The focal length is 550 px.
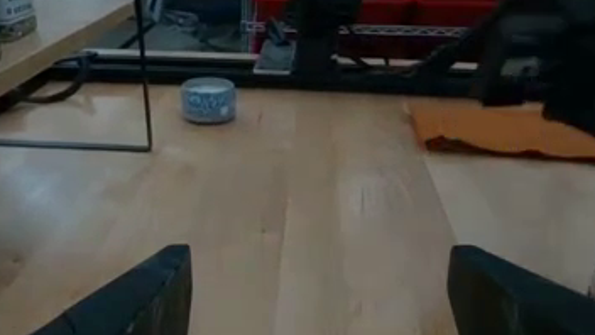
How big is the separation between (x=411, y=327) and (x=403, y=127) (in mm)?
338

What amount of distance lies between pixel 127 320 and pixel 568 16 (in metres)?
0.308

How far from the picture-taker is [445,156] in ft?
1.894

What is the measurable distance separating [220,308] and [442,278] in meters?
0.157

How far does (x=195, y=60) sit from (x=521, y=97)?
58.0 centimetres

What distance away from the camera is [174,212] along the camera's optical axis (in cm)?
44.8

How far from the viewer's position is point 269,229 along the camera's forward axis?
0.434 meters

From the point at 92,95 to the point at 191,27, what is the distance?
2.882m

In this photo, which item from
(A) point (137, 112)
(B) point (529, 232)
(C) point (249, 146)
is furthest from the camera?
(A) point (137, 112)

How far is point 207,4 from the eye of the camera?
3.391m

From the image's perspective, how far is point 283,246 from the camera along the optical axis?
41.2 centimetres

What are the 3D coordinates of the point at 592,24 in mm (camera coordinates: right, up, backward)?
(158, 77, -302)

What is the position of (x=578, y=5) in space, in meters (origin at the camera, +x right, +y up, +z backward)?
(0.152, 0.088, -0.304)

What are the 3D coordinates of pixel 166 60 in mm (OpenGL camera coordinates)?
(-197, 161, -814)

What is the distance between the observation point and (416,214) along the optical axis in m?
0.468

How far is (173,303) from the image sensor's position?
0.089 metres

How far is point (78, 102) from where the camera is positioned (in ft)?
2.223

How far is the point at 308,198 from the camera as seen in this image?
48.0 cm

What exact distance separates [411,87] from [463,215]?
326mm

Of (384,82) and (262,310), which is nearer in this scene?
(262,310)

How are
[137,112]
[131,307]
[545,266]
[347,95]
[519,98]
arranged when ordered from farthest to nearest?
[347,95] > [137,112] > [545,266] > [519,98] > [131,307]

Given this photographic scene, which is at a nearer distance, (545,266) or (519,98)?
(519,98)

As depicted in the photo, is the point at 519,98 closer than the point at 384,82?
Yes
